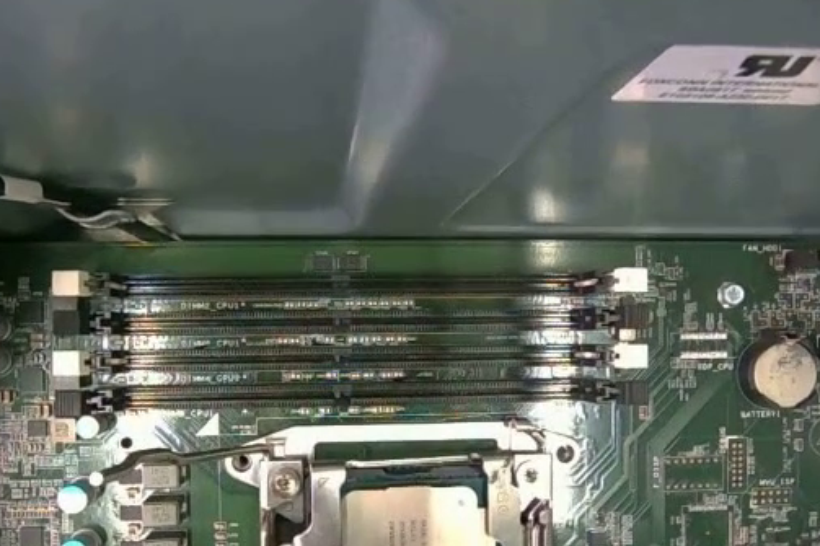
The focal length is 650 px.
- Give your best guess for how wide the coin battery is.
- 23 mm.
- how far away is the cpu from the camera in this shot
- 182 mm.
